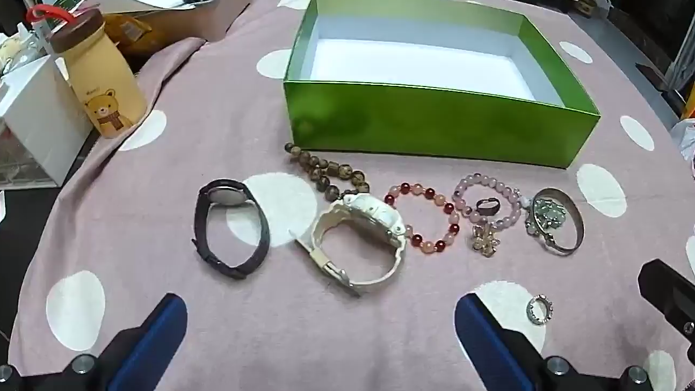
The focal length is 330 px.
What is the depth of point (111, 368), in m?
0.06
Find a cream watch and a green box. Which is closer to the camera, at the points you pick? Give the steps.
Cream watch: at (366, 211), depth ≈ 20.3 cm
Green box: at (392, 72), depth ≈ 34.7 cm
Comparison: 20.3 < 34.7
Answer: cream watch
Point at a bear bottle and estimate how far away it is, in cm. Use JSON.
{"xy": [103, 82], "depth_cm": 27.1}
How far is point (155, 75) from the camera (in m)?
0.36
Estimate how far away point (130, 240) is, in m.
0.24
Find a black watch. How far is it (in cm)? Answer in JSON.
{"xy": [225, 192], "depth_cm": 23.8}
